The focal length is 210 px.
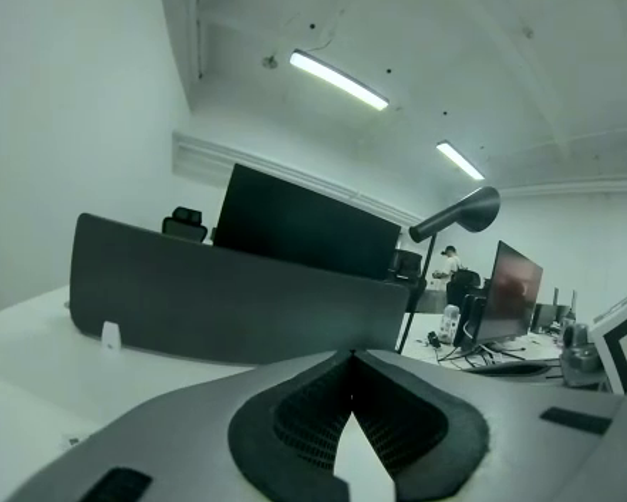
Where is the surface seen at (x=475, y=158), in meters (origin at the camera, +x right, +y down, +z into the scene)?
(2.893, -1.702, 3.002)

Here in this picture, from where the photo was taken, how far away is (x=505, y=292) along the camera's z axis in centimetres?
58.0

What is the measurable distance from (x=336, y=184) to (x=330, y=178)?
12.5 centimetres

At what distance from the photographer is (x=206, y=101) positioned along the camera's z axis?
2685 millimetres

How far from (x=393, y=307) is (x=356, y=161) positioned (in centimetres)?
334.7

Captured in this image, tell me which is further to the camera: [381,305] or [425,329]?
[425,329]

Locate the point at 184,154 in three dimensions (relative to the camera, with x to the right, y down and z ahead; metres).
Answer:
(-1.952, -1.393, 2.847)

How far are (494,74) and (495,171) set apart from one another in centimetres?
221.9

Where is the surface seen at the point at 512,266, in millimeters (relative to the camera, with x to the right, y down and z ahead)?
(721, 65, 581)

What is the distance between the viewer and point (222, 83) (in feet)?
8.856

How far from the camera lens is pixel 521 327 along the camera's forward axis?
0.681 m

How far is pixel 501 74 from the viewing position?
4.642 feet

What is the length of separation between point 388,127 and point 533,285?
325.6 cm

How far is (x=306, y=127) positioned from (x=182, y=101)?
180.8 cm

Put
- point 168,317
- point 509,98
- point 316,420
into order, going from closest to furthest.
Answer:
point 316,420, point 168,317, point 509,98

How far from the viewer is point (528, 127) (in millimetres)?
1846

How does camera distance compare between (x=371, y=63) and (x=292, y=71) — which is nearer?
(x=371, y=63)

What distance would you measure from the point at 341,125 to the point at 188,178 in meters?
2.559

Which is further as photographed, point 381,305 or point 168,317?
point 381,305

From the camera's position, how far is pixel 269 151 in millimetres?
3014

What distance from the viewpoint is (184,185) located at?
2.921 meters

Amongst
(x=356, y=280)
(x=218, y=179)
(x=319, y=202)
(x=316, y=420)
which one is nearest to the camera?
(x=316, y=420)

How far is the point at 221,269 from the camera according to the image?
415 mm
